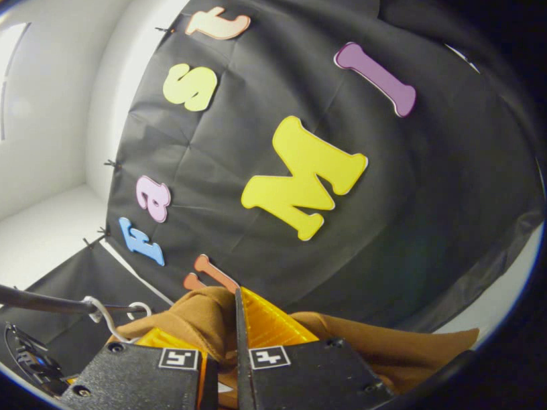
<question>Which has more distance from the camera: the spot at pixel (87, 81) or the spot at pixel (369, 183)?</question>
<answer>The spot at pixel (87, 81).</answer>
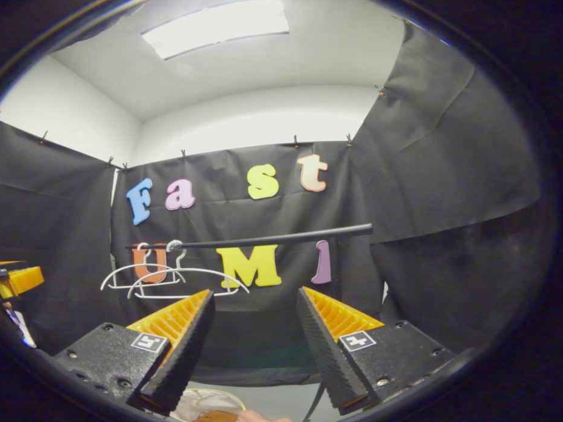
<question>Which has more distance from the camera: the spot at pixel (354, 165) or the spot at pixel (151, 217)?</question>
<answer>The spot at pixel (354, 165).</answer>
